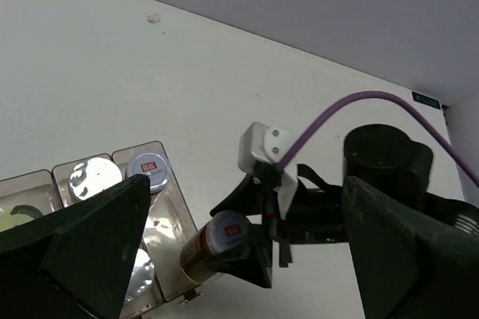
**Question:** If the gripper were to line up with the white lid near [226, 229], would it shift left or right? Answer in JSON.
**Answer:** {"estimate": "left"}

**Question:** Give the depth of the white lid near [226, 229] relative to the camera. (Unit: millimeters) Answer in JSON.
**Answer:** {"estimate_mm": 389}

